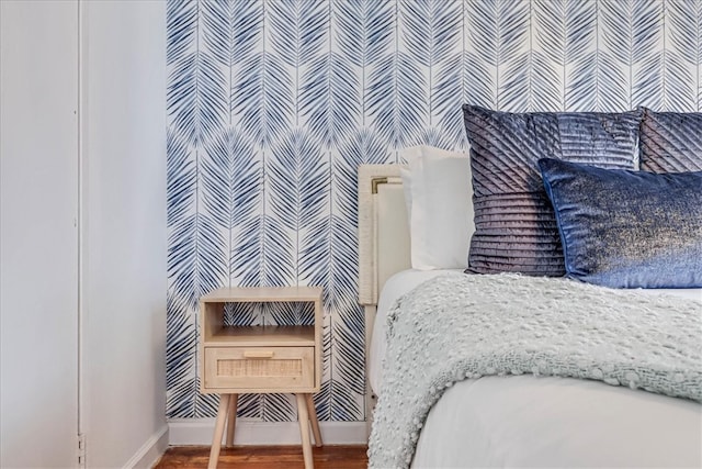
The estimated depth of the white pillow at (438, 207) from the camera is 2.7 m.
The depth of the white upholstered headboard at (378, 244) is 3.0 m.
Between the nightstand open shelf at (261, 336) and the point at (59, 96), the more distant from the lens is the nightstand open shelf at (261, 336).
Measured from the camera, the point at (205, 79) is 3.1 m away.
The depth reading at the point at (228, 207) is 3.1 m.
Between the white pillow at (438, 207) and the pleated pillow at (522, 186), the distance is 0.3 m.
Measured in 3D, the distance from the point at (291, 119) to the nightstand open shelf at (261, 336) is 0.8 m.
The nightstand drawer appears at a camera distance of 2.7 m.
